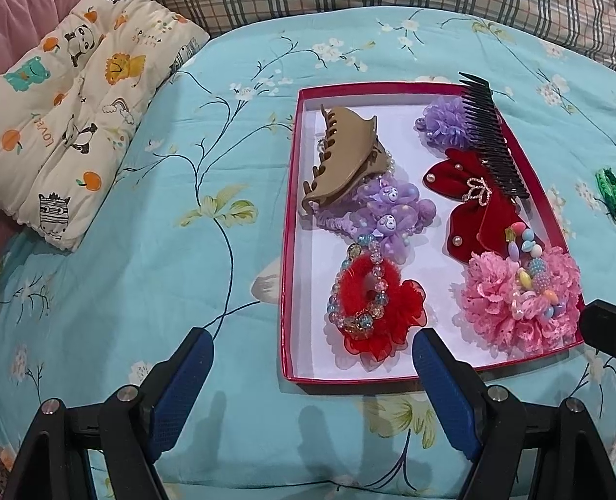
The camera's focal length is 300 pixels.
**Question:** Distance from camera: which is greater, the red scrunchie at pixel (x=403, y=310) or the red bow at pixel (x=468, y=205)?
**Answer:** The red bow.

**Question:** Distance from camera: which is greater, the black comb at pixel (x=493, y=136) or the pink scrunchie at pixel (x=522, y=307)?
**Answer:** The black comb.

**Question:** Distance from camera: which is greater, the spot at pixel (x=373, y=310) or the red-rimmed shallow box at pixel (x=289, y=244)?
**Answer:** The red-rimmed shallow box at pixel (x=289, y=244).

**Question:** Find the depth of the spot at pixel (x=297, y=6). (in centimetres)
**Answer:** 38.1 cm.

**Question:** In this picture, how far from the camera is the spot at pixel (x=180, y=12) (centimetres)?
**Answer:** 39.0 cm.

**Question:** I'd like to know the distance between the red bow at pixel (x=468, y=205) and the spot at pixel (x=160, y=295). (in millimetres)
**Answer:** 260 mm.

